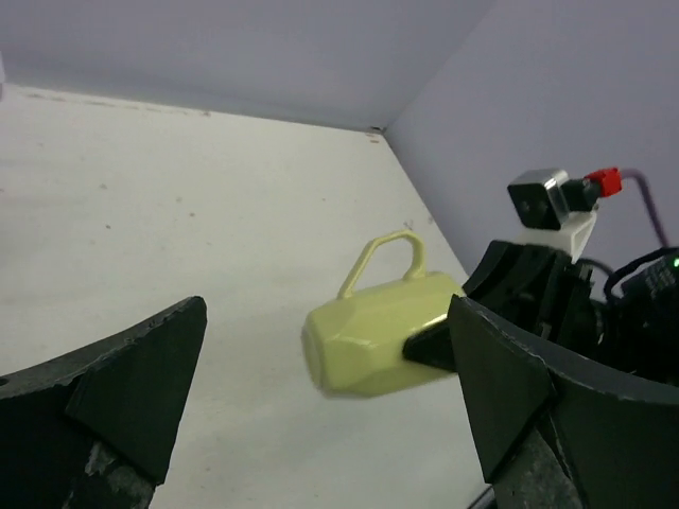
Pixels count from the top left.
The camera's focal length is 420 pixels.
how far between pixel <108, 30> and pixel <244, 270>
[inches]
Approximately 14.3 inches
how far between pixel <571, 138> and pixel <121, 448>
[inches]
Approximately 32.9 inches
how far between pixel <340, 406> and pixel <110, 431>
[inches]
Approximately 18.3 inches
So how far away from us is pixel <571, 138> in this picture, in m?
Approximately 0.741 meters
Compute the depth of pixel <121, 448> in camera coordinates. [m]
Approximately 0.091 meters
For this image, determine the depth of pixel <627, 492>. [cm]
Approximately 6.2 centimeters
